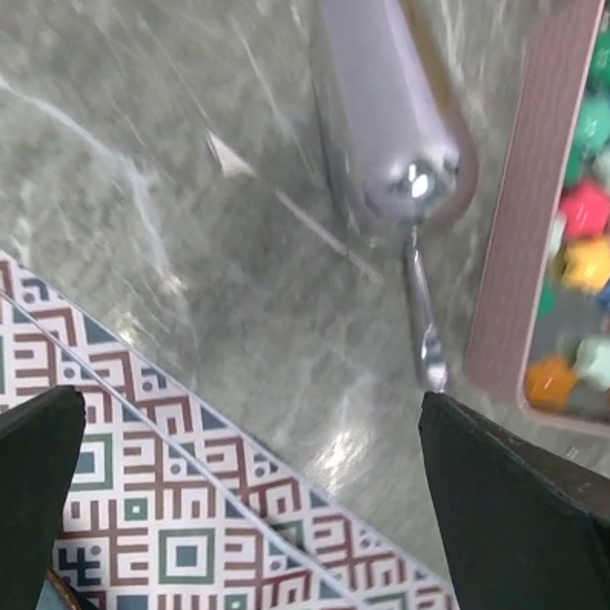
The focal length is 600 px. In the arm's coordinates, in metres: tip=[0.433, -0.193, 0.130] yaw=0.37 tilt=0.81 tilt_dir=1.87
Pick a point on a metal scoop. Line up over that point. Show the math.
Metal scoop: at (384, 99)
Going straight down, the gripper lands at: (243, 354)
Offset right in the picture ≈ 0.056 m
Offset up in the picture ≈ 0.105 m
Picture right, in the arm's axes = (cos(yaw), sin(yaw)) = (cos(0.37), sin(0.37)) = (0.932, 0.362)
Picture up, in the arm's axes = (-sin(yaw), cos(yaw)) = (-0.362, 0.932)
Move = offset right × picture right + offset up × picture up = 0.056 × (0.932, 0.362) + 0.105 × (-0.362, 0.932) = (0.014, 0.118) m
Target = tip + move = (0.433, -0.193) + (0.014, 0.118) = (0.447, -0.075) m
Length of the move = √(0.014² + 0.118²) = 0.119 m
Lined up before moving (within 0.02 m)? 0.119 ≥ 0.02, so no
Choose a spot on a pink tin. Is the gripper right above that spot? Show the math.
Pink tin: at (506, 222)
Going straight down, the gripper lands at: (243, 354)
Offset right in the picture ≈ 0.110 m
Offset up in the picture ≈ 0.058 m
Picture right, in the arm's axes = (cos(yaw), sin(yaw)) = (cos(0.37), sin(0.37)) = (0.932, 0.362)
Picture up, in the arm's axes = (-sin(yaw), cos(yaw)) = (-0.362, 0.932)
Move = offset right × picture right + offset up × picture up = 0.110 × (0.932, 0.362) + 0.058 × (-0.362, 0.932) = (0.082, 0.094) m
Target = tip + move = (0.433, -0.193) + (0.082, 0.094) = (0.515, -0.099) m
Length of the move = √(0.082² + 0.094²) = 0.125 m
Lined up (within 0.02 m)? 0.125 ≥ 0.02, so no
